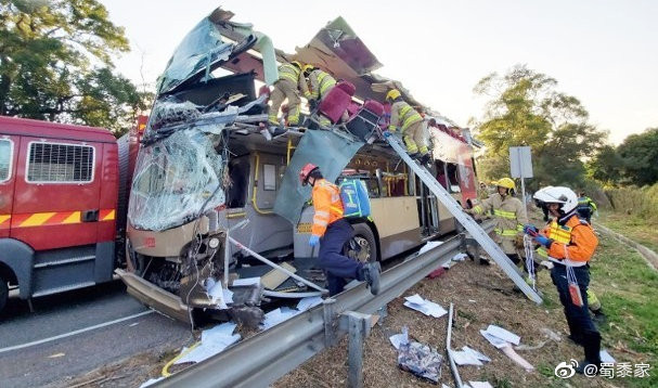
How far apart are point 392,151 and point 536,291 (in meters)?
3.23

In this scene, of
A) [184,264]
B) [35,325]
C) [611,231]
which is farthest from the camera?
[611,231]

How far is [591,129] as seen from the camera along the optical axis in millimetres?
30297

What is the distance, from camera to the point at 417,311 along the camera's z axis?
387 centimetres

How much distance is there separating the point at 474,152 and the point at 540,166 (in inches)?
850

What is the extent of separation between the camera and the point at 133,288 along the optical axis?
3955 millimetres

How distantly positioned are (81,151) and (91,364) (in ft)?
9.93

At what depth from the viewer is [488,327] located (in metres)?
3.70

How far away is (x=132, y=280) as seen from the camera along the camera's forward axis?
4027 mm

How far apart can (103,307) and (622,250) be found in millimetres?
11472

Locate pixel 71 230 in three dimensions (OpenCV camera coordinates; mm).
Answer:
(-3426, 482, 4676)

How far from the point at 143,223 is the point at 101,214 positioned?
1456 millimetres

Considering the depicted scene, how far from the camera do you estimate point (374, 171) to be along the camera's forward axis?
20.4 feet

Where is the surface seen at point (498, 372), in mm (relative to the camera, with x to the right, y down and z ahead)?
(1414, 1491, 2943)

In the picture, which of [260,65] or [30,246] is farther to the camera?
[260,65]

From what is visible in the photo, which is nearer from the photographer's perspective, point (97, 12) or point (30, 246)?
point (30, 246)

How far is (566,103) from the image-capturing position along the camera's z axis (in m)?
30.5

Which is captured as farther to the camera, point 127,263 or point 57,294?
point 57,294

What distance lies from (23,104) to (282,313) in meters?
16.7

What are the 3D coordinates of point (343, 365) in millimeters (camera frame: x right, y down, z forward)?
(110, 1347, 2760)

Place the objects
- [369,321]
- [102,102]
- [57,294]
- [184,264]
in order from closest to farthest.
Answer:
[369,321]
[184,264]
[57,294]
[102,102]

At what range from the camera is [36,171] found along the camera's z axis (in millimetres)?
4461

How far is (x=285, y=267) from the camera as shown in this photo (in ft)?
13.2
